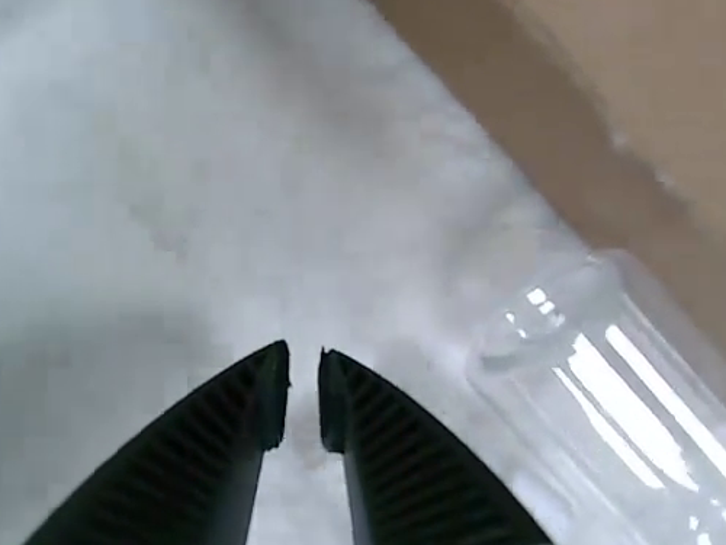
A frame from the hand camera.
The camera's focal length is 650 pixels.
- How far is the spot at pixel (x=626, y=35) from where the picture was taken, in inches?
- The spot at pixel (x=626, y=35) sits about 6.7 in away.
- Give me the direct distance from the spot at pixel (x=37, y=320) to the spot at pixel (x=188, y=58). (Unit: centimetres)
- My estimate is 7.0 cm.
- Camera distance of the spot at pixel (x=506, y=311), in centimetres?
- 16.4 cm from the camera.
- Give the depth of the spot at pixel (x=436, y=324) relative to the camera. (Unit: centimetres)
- Maybe 16.1 cm.
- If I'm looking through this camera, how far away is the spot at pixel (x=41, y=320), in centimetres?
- Approximately 14.9 cm.
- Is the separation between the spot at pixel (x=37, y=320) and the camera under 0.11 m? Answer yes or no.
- No
